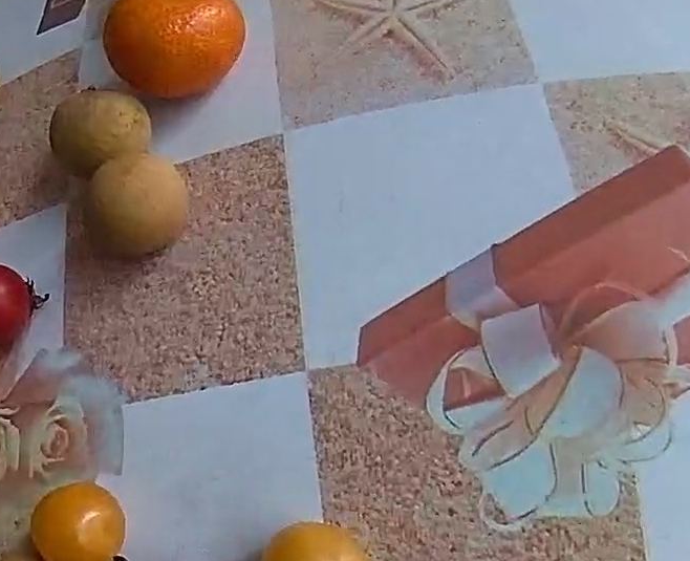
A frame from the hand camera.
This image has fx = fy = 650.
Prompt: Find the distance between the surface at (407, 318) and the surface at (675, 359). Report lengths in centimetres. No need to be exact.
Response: 6 cm.

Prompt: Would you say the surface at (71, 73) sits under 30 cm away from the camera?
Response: Yes.

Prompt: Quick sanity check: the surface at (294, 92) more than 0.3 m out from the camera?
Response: No.

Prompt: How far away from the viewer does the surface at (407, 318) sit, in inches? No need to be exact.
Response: 5 in.

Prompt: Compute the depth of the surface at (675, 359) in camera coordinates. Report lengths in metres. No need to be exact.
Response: 0.12 m.

